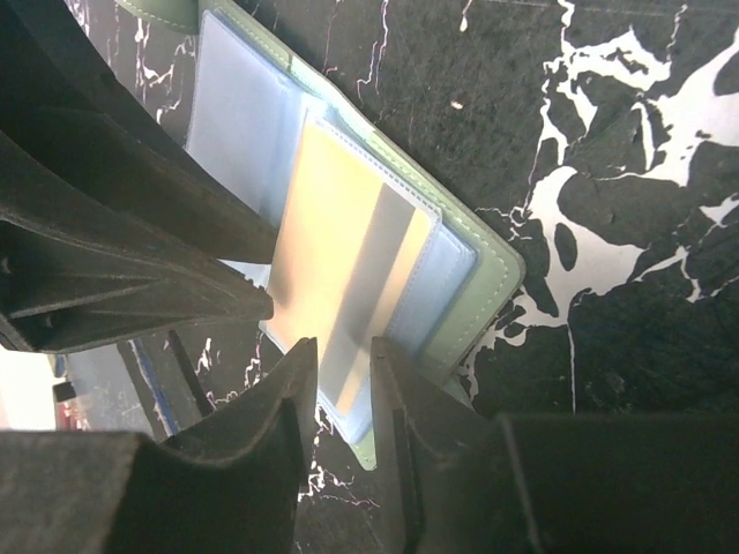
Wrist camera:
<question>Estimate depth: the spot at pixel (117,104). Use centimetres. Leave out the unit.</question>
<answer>14.8</answer>
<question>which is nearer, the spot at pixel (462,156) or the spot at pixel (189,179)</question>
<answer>spot at pixel (462,156)</answer>
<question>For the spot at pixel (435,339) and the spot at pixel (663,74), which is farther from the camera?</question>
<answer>spot at pixel (435,339)</answer>
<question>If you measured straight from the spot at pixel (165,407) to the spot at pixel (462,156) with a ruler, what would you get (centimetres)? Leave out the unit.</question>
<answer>34.4</answer>
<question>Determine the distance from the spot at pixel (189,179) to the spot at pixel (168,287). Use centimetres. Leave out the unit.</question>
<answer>3.6</answer>
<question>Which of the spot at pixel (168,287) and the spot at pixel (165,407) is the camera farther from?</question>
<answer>spot at pixel (165,407)</answer>
